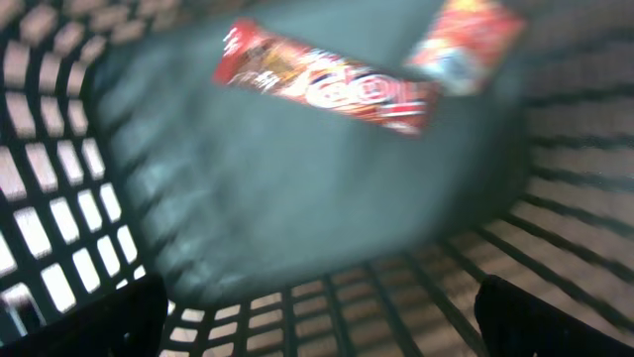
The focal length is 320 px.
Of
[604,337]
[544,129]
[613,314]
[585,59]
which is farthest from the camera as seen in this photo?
[544,129]

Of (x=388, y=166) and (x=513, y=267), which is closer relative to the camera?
(x=513, y=267)

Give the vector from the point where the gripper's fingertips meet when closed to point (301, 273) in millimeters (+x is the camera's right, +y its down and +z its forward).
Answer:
(-15, 52, 196)

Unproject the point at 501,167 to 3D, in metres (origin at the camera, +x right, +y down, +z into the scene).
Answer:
(0.170, -0.011, 0.298)

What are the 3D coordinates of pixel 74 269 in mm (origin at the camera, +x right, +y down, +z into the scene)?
(-154, 57, 200)

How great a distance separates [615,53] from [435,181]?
0.490 ft

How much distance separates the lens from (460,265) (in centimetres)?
25.3

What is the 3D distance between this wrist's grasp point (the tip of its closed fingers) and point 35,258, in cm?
17.9

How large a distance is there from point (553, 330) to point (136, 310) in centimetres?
9.8

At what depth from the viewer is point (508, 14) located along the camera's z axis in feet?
0.86

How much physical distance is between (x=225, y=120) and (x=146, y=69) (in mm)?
74

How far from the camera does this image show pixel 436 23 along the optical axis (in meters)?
0.27

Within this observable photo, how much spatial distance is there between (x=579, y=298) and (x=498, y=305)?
161 millimetres

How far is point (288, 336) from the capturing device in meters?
0.23

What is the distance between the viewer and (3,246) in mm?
164

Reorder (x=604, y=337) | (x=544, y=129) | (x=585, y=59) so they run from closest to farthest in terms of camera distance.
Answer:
(x=604, y=337) < (x=585, y=59) < (x=544, y=129)

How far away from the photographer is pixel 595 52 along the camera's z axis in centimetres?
22.1

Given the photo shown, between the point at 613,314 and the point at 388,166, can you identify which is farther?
the point at 388,166

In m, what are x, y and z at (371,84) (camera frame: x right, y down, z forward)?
(0.043, -0.077, 0.265)

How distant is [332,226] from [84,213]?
7.44 inches

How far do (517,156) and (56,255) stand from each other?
1.197 ft

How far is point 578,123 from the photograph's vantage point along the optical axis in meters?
0.25

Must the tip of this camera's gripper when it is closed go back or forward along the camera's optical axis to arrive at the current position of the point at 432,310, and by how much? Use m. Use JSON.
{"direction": "forward", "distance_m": 0.122}

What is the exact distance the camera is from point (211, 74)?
0.27 metres

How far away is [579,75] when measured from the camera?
237 millimetres

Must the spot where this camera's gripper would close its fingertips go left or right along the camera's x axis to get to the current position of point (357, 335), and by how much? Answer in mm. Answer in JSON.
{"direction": "right", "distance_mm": 26}
